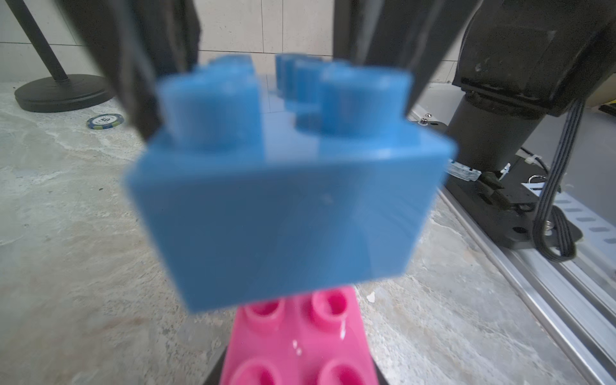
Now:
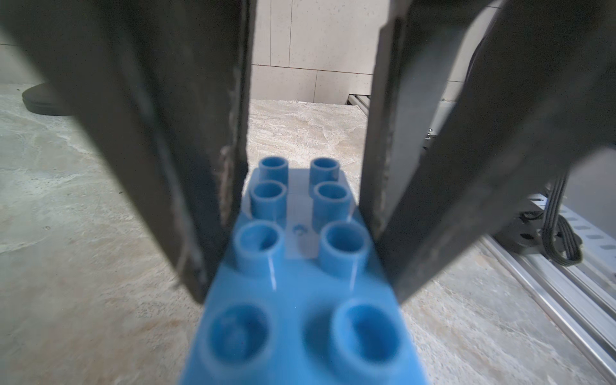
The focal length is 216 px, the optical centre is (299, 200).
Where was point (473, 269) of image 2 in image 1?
[457, 266]
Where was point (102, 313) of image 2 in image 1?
[69, 310]
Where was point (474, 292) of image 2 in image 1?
[454, 290]
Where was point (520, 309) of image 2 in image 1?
[503, 308]
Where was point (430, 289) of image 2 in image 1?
[407, 286]
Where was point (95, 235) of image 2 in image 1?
[71, 233]
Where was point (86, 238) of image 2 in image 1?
[62, 236]
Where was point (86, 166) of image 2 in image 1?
[70, 164]
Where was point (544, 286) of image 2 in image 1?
[534, 283]
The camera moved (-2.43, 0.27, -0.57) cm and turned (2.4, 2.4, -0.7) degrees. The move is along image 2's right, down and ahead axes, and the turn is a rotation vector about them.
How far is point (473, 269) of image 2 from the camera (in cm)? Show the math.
Match in image 1: (457, 266)
Lens distortion: small
Corrected for the turn = (457, 266) rotated by (-2.4, -2.4, 0.7) degrees = (445, 276)
Shift in x = 445 - 473 = -28 px
Pixels from centre = 445 - 299 = 146 px
Depth = (focal length * move right - pixels from centre * move ahead) / shift = (216 * (-2.43) - 146 * (-0.57)) / (-28) = (-524.88 - (-83.22)) / (-28) = -441.66 / (-28) = 15.8 cm
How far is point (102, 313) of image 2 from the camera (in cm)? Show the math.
Match in image 1: (69, 310)
Lens distortion: small, but non-square pixels can throw off triangulation
Estimated depth ~ 11.0 cm
